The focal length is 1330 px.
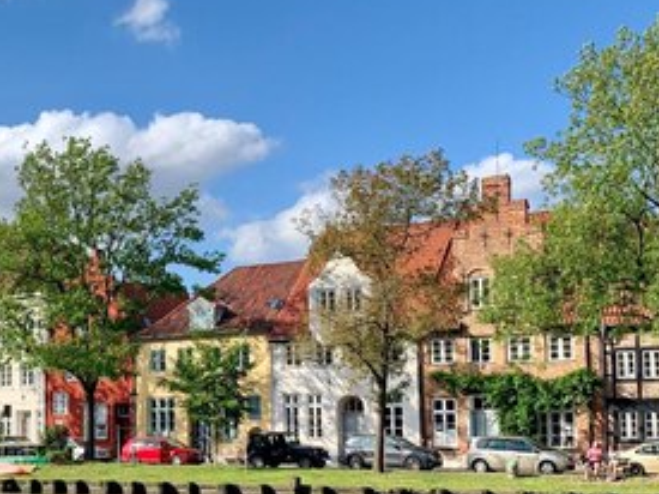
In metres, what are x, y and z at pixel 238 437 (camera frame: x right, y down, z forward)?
(-5.33, 11.12, 77.71)

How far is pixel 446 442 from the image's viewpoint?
71376mm

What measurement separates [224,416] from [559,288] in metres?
27.9

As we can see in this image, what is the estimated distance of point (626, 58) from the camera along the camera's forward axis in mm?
53321

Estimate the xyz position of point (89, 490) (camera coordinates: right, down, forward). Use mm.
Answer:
(-10693, 10900, 58852)

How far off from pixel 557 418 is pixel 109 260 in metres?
25.1

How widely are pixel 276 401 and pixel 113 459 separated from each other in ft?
34.8

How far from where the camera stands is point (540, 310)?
5196 centimetres

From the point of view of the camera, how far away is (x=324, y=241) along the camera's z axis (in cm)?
6099

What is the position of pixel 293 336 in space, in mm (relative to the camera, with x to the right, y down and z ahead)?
(-2033, 4992, 74208)

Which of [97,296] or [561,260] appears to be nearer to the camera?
[561,260]

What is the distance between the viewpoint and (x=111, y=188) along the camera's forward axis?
72.1 meters

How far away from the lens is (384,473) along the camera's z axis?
5788 centimetres

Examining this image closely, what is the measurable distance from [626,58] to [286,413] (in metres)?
32.1

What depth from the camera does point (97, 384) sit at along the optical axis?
77.4 meters

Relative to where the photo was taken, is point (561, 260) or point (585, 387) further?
point (585, 387)

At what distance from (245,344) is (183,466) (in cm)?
1433

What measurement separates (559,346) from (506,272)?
1664cm

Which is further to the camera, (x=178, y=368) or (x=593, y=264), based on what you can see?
(x=178, y=368)

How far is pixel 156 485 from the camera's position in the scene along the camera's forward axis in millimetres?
57231

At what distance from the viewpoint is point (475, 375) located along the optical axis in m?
69.8
